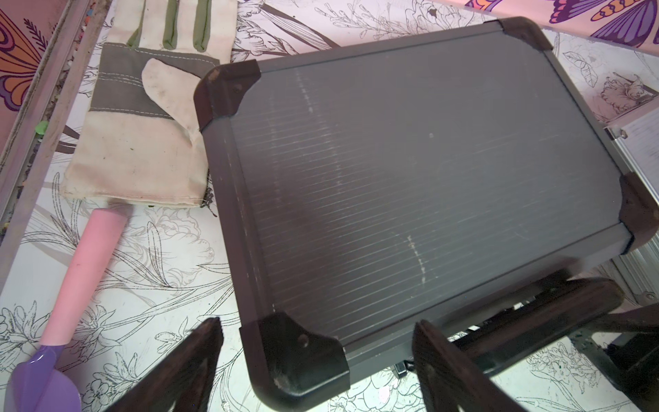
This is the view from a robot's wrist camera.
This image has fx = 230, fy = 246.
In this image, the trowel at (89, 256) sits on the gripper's left.
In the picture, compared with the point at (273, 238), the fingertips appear lower.
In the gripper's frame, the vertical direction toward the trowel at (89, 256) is down.
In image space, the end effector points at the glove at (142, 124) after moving up.
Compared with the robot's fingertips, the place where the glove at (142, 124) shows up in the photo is higher.
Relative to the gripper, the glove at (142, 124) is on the left.
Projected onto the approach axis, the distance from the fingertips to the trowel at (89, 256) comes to 9.1cm.
